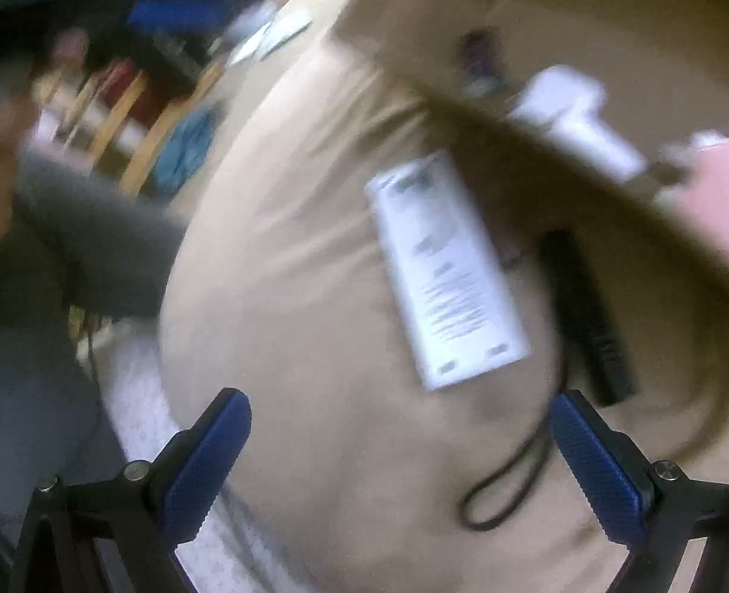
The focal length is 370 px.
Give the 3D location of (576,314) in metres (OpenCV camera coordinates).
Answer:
(0.095, 0.008, 0.146)

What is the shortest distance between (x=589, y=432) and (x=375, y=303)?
0.438ft

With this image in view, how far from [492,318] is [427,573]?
0.432ft

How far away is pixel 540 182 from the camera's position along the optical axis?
17.1 cm

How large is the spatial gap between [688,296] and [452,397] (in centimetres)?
12.6

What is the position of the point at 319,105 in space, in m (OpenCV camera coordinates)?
(-0.039, -0.154, 0.267)

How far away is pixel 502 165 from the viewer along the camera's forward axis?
18.4 cm

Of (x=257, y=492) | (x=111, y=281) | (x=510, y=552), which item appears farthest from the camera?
(x=111, y=281)

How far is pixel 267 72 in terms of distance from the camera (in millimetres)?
1230

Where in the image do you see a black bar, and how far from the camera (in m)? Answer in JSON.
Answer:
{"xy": [590, 318], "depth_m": 0.141}

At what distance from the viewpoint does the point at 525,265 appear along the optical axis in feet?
0.542

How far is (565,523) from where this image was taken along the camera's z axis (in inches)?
4.80

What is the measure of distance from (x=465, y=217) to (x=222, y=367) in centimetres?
18.2

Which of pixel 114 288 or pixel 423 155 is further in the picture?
pixel 114 288

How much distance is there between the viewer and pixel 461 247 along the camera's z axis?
0.177 metres

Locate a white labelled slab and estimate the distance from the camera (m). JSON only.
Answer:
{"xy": [445, 267], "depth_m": 0.178}

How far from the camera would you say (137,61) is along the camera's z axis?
3.018 ft

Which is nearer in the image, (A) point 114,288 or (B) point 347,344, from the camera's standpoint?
(B) point 347,344

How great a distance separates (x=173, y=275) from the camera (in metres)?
0.293
